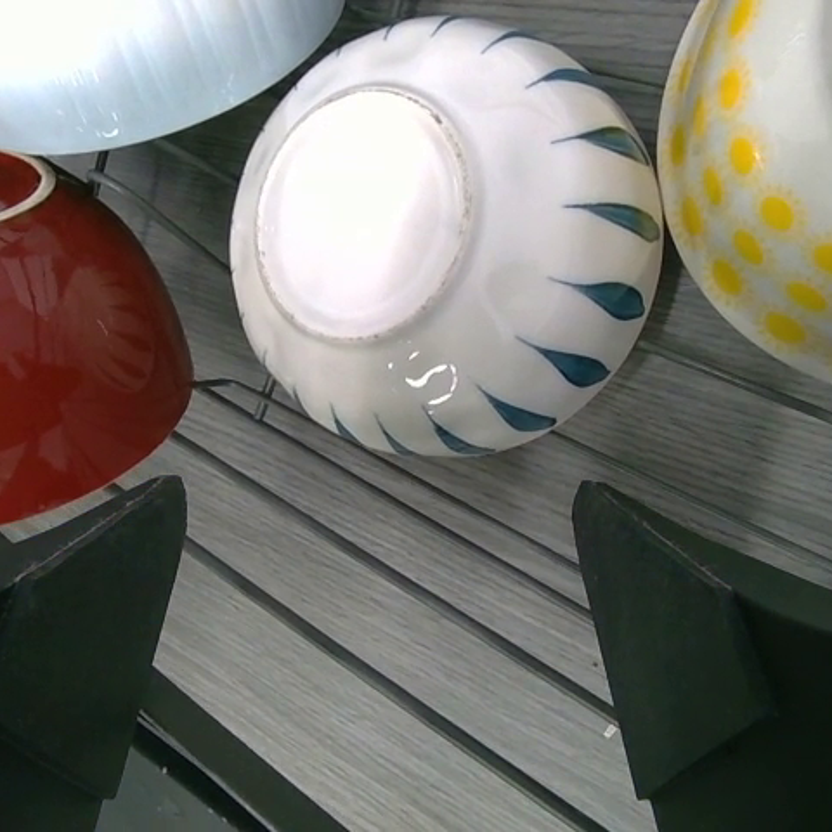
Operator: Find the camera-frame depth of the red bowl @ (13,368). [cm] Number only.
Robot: 15.6
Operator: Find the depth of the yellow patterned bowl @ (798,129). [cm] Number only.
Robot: 10.8
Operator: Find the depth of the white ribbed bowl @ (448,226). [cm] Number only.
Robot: 13.7
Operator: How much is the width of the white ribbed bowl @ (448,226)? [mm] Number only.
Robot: 92
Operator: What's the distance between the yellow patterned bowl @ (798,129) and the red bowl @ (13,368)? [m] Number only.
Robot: 0.163
